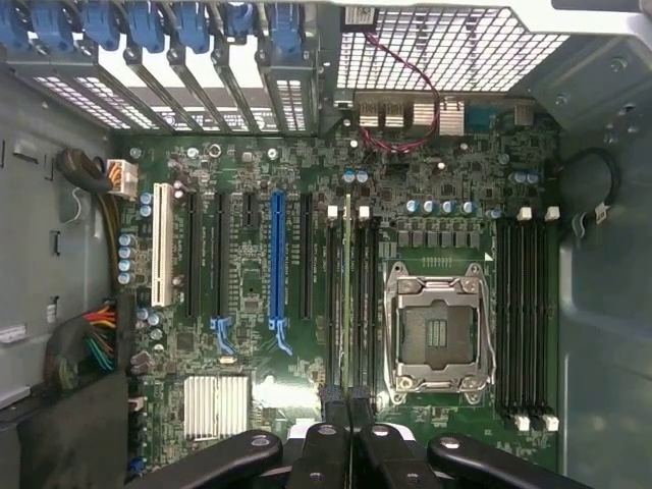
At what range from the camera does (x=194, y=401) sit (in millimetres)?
282

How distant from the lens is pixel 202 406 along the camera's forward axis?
28.2 centimetres

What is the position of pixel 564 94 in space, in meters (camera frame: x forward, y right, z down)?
(0.228, 0.138, -0.089)

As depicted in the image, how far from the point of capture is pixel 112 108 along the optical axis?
9.58 inches

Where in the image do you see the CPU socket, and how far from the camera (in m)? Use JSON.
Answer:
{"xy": [439, 326], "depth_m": 0.293}

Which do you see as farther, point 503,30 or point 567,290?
point 567,290

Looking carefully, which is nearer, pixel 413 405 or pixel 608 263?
pixel 608 263

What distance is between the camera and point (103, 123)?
270 millimetres

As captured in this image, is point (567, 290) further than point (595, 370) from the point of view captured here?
Yes

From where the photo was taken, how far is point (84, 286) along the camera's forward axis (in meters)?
0.26

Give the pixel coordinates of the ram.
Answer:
[347, 295]

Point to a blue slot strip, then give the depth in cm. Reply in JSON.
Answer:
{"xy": [276, 255], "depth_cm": 28.8}

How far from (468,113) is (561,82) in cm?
7.1

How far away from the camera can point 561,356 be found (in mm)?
294

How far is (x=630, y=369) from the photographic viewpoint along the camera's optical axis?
0.23 metres

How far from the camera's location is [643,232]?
22.5 centimetres

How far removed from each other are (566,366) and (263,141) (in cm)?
27.7

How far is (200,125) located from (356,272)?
151 mm

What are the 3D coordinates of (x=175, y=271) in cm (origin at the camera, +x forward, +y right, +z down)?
(29.4, -11.0, 1.6)

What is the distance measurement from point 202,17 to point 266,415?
0.25 meters
